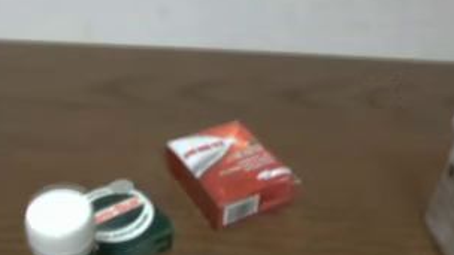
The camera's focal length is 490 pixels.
[request] Suppose the camera were aimed squarely at the white cap located at (x=58, y=221). Which way, right or left, should it pan to center the green packet located at (x=135, y=225)?
[reply] Right
[request] If a claw at its widest opening fit the red box located at (x=238, y=181) with no room to spare, could it pick up the white cap located at (x=58, y=221)?
[reply] Yes
[request] Reading across the image the way English is read, which one comes later, the white cap located at (x=58, y=221) or the green packet located at (x=135, y=225)?
[reply] The green packet
[request] To touch the green packet located at (x=135, y=225), would the camera have to travel farther than the white cap located at (x=58, y=221) is from it?
[reply] Yes
[request] With a close-up lens at one fixed working distance, which of the red box located at (x=238, y=181) or the white cap located at (x=58, y=221) would take less scanning to image completely?
[reply] The white cap
